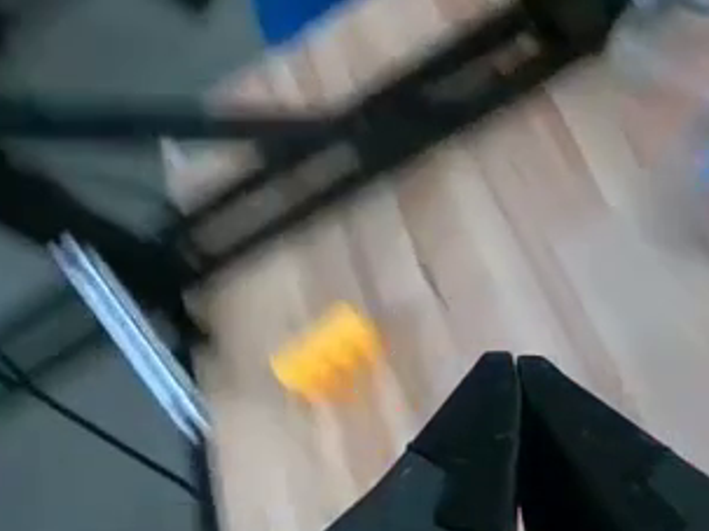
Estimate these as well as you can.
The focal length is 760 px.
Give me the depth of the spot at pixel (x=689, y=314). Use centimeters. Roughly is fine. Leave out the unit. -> 40
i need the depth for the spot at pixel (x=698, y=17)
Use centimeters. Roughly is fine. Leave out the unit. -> 47
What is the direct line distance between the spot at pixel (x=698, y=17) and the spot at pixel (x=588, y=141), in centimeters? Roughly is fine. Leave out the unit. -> 11
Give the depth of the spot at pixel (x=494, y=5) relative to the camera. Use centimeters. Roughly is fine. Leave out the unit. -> 55
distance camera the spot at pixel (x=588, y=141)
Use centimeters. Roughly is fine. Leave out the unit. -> 48
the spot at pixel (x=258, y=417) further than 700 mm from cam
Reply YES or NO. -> NO
